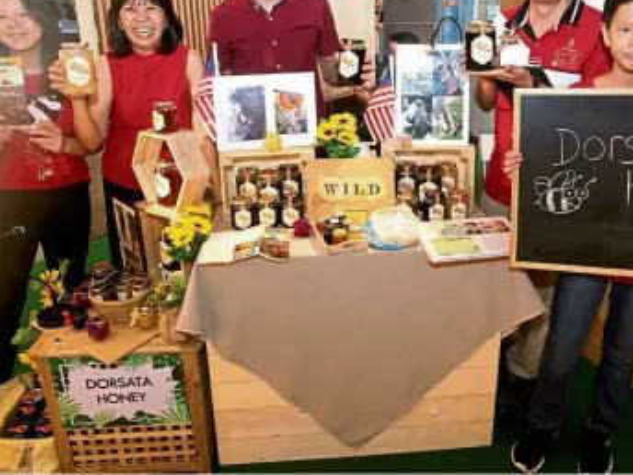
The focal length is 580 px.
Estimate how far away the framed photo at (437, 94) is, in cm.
188.8
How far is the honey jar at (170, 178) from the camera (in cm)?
185.1
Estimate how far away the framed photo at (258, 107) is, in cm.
187.8
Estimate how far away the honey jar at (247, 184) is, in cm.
186.1
